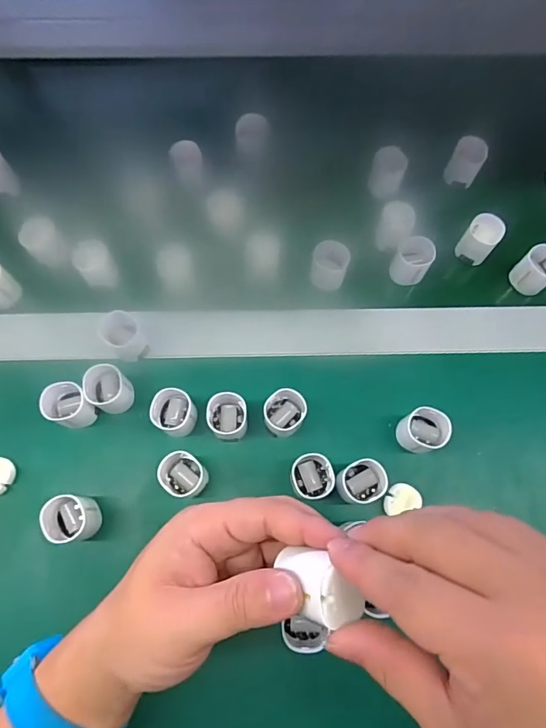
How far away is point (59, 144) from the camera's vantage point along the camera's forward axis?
41.43 inches

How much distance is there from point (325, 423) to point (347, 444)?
0.024 m

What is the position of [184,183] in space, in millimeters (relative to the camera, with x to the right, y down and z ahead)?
(-82, -167, 437)

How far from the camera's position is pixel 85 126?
103.4cm

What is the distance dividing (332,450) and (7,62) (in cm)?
103.9

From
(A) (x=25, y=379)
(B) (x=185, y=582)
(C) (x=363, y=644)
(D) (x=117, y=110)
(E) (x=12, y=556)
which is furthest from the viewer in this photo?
(D) (x=117, y=110)

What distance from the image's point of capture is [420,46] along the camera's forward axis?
1099mm

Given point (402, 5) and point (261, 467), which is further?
point (402, 5)

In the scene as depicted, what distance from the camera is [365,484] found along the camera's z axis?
0.341 meters

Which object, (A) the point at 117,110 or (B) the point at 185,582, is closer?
(B) the point at 185,582

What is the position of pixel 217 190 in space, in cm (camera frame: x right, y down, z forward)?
(-13.2, -41.4, 112.7)

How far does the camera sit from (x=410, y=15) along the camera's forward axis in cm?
106.2

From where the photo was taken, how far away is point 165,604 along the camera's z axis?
0.212 metres

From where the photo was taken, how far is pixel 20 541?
1.113 ft

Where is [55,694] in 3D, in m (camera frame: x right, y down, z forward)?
(-0.107, 0.162, 0.232)

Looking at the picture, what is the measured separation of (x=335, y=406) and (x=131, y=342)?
0.171 meters

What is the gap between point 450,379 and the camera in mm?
381

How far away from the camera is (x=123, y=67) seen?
3.200 feet

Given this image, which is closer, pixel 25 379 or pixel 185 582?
pixel 185 582

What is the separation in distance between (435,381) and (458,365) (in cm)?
2.3

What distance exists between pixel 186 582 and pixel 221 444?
146 millimetres

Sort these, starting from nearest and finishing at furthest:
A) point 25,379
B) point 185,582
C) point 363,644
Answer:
point 363,644, point 185,582, point 25,379

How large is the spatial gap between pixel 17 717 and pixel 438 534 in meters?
0.225
